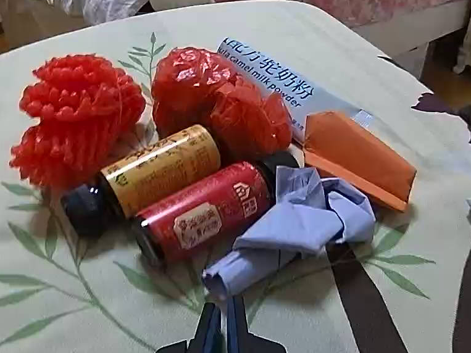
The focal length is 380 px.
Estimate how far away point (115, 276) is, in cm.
14.2
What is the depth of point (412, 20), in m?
1.034
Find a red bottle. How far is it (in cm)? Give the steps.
Location: (221, 204)
Opposite edges: (140, 246), (274, 179)
Size in the image = sqrt((274 - 140)^2 + (246 - 179)^2) = 150 px
Physical size: about 5.8 cm
Depth = focal length * physical size / size in the image = 380 * 5.8 / 150 = 14.7 cm
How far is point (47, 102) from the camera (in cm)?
14.5
